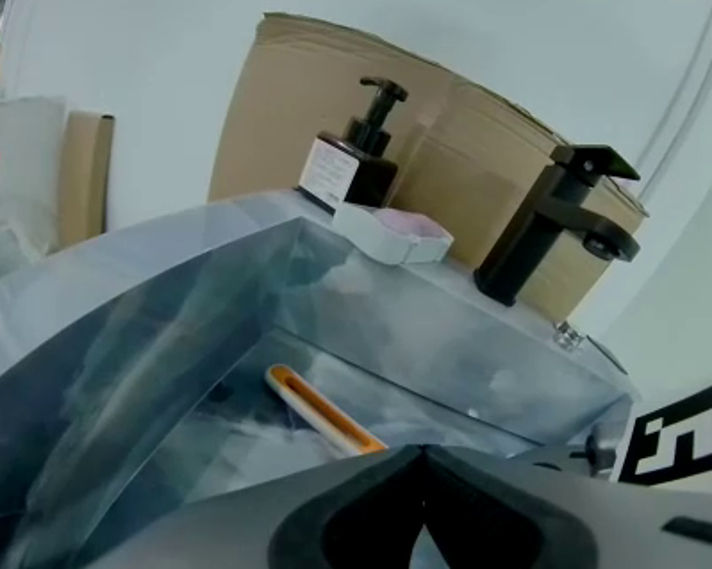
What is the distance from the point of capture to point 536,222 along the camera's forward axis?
0.708 feet

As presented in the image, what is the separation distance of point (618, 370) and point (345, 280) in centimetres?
37.4

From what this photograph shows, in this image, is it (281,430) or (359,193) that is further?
(359,193)

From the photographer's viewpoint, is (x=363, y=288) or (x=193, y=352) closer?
(x=193, y=352)

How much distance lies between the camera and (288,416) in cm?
21.2

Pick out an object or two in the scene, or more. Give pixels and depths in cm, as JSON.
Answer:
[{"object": "squeegee", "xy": [323, 412], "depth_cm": 21.2}, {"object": "white dish", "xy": [393, 232], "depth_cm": 21.3}, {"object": "black pump bottle", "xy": [361, 154], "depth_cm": 24.0}, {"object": "black faucet", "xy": [562, 216], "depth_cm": 16.2}]

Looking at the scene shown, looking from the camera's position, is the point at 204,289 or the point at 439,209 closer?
the point at 204,289

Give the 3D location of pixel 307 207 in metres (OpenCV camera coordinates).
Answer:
(-0.047, -0.073, 0.261)

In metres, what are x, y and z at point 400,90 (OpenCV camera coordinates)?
(0.035, -0.190, 0.234)

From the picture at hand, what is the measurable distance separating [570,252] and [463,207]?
0.522 feet

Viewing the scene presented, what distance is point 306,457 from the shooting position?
0.602 feet

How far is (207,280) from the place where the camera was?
0.511ft

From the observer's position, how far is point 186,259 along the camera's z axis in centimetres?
13.2

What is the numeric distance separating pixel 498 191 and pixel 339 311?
0.24 metres

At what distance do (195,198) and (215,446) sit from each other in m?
0.43

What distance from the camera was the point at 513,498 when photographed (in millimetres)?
51

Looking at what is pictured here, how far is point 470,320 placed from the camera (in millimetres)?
230

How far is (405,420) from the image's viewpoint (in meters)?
0.25
